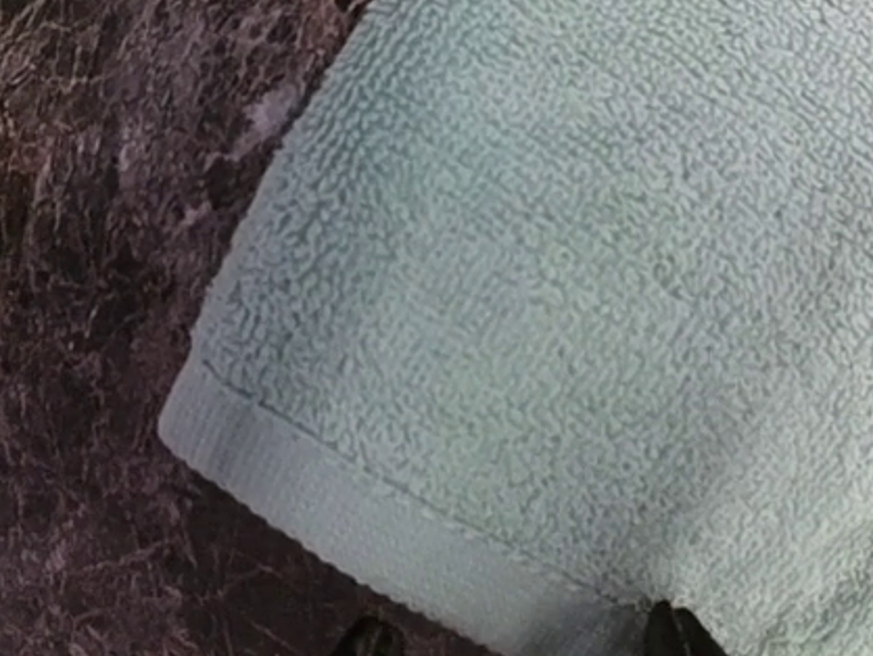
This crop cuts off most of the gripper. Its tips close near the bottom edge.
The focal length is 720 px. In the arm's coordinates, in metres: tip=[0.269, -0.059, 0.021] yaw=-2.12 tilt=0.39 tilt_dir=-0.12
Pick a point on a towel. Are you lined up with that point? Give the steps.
Towel: at (715, 251)
Where the gripper would land: (530, 630)
Gap right in the picture ≈ 0.024 m
Gap up in the picture ≈ 0.055 m
Picture right, in the arm's axes = (cos(yaw), sin(yaw)) = (cos(-2.12), sin(-2.12)) = (-0.522, -0.853)
Picture up, in the arm's axes = (-sin(yaw), cos(yaw)) = (0.853, -0.522)
Move = gap right · picture right + gap up · picture up = 0.024 · (-0.522, -0.853) + 0.055 · (0.853, -0.522) = (0.034, -0.049) m
Goal = tip + move = (0.269, -0.059) + (0.034, -0.049) = (0.303, -0.108) m
Length of the move = √(0.034² + (-0.049)²) = 0.060 m
Lined up (within 0.02 m)? 0.060 ≥ 0.02, so no
